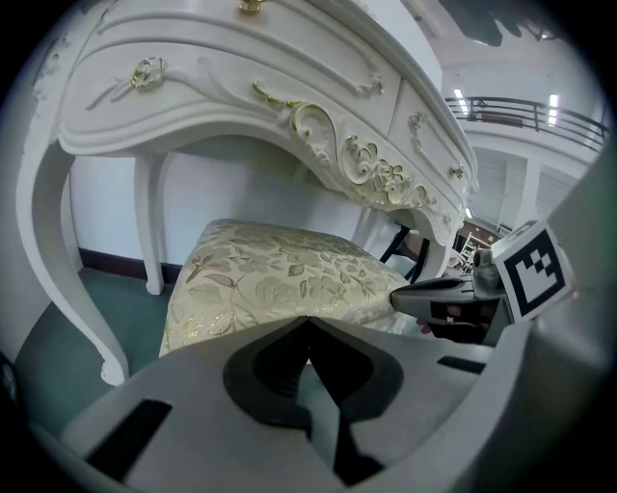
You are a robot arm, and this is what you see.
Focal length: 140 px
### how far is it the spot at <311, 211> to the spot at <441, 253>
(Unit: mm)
The distance separating the spot at <311, 211> and the spot at <441, 253> is roughly 537 millimeters.

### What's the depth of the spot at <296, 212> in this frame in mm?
In this image, the depth of the spot at <296, 212> is roughly 640 millimeters.

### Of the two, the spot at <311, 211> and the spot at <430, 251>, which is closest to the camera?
Depth-wise, of the spot at <311, 211> and the spot at <430, 251>, the nearer is the spot at <430, 251>.

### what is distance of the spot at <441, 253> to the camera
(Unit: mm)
In camera coordinates, the spot at <441, 253> has a depth of 374 millimeters.

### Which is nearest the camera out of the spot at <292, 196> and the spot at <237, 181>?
In the depth comparison of the spot at <292, 196> and the spot at <237, 181>, the closer one is the spot at <237, 181>.

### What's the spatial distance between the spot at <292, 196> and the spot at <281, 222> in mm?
distance from the spot at <292, 196> to the spot at <281, 222> is roughly 125 millimeters

